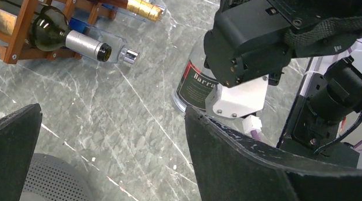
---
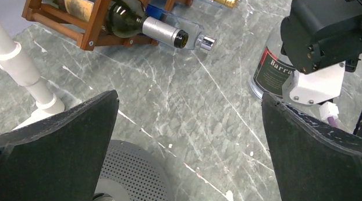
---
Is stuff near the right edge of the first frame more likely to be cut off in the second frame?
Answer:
yes
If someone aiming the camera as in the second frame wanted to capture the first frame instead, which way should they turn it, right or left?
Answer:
right
